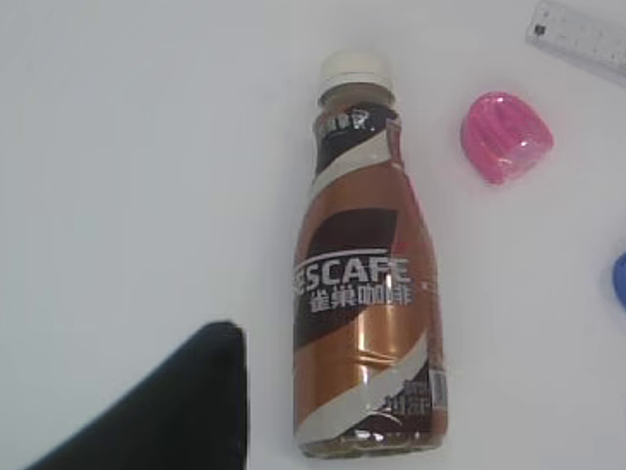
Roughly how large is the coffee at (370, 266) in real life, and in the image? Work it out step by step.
Actual span ≈ 16.2 cm
Endpoints: (370, 57), (370, 455)
Span in pixels = 455 - 57 = 398 px
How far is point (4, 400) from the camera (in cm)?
32.2
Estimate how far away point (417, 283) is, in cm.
31.6
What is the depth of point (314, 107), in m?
0.393
